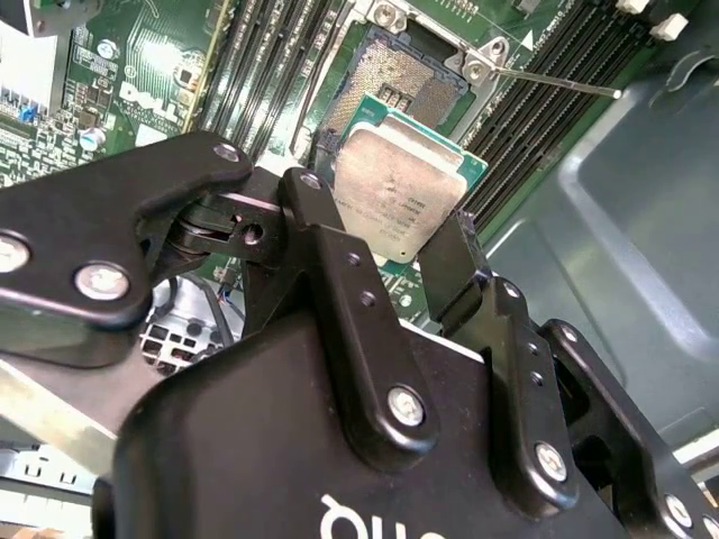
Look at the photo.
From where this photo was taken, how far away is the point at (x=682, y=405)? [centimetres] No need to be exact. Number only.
14
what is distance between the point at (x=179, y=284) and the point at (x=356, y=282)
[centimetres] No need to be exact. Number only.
24
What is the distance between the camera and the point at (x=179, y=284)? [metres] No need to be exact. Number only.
0.30
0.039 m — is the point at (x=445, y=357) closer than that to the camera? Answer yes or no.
no
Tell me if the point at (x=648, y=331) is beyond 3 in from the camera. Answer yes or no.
yes
